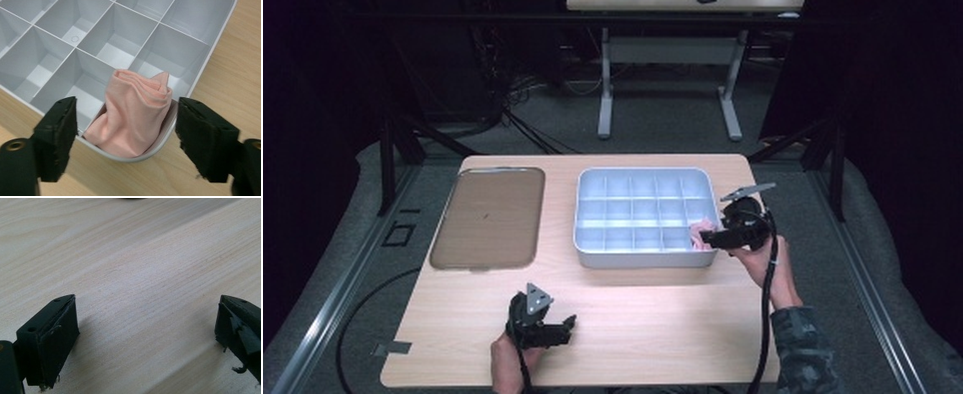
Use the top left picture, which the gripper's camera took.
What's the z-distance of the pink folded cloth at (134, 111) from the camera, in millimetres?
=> 159
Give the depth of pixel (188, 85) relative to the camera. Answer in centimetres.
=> 19.5
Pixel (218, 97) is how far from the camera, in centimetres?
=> 24.8
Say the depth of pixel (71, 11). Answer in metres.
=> 0.254
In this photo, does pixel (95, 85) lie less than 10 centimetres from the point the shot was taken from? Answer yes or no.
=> no
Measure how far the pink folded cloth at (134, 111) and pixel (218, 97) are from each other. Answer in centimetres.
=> 14.1
